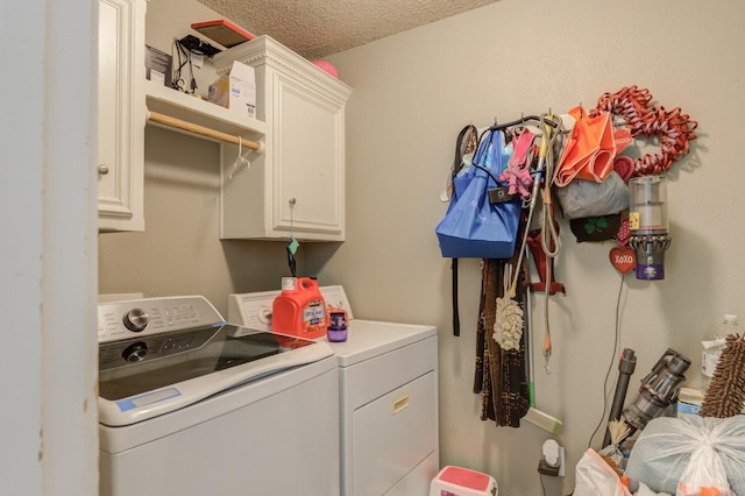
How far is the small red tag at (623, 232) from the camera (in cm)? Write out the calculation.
Endpoints: (628, 216), (620, 246)
Real span ~ 11.5 cm
Span in pixels = sqrt((628 - 620)**2 + (246 - 216)**2) = 31 px
Focal length ~ 400 px
Distance = focal length * real span / span in pixels = 400 * 11.5 / 31 = 148.4 cm
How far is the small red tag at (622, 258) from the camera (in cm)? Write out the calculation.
Endpoints: (622, 246), (623, 275)
Real span ~ 11.3 cm
Span in pixels = sqrt((623 - 622)**2 + (275 - 246)**2) = 29 px
Distance = focal length * real span / span in pixels = 400 * 11.3 / 29 = 155.9 cm
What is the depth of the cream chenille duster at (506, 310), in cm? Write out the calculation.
Endpoints: (510, 278), (503, 350)
Real span ~ 29.6 cm
Span in pixels = sqrt((510 - 503)**2 + (350 - 278)**2) = 72 px
Distance = focal length * real span / span in pixels = 400 * 29.6 / 72 = 164.4 cm
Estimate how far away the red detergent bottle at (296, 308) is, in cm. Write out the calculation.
Endpoints: (299, 276), (299, 338)
Real span ~ 24.7 cm
Span in pixels = 338 - 276 = 62 px
Distance = focal length * real span / span in pixels = 400 * 24.7 / 62 = 159.4 cm
